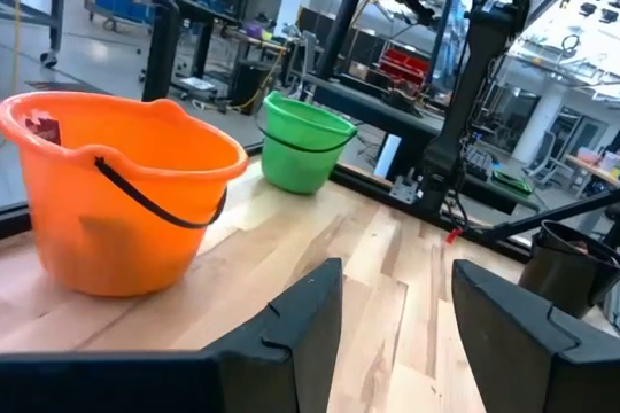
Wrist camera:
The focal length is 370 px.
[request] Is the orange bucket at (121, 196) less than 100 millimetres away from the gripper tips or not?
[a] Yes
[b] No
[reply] [b] No
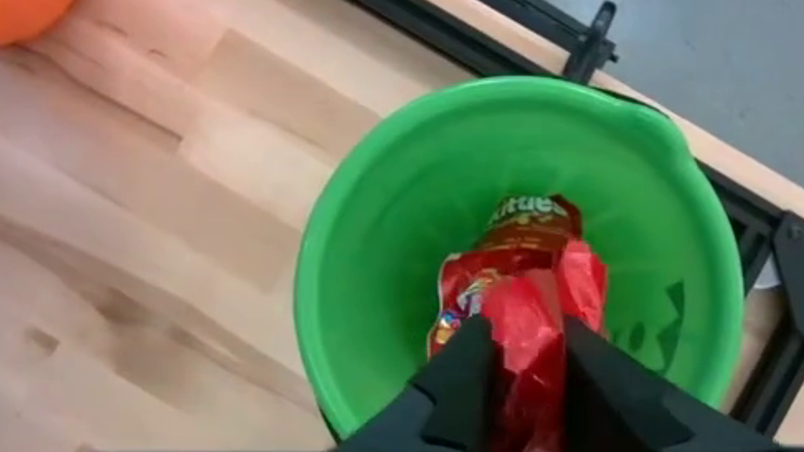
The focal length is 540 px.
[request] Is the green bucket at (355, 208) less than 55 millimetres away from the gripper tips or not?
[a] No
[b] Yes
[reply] [a] No
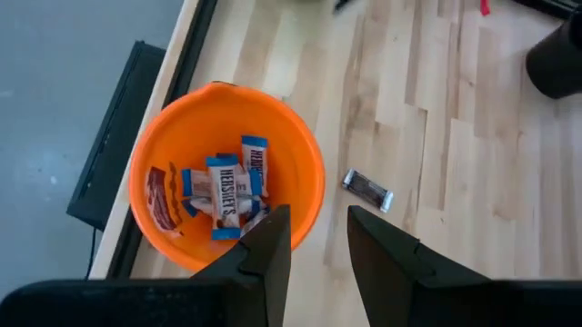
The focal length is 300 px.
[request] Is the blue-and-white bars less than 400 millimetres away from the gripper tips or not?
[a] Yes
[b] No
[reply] [a] Yes
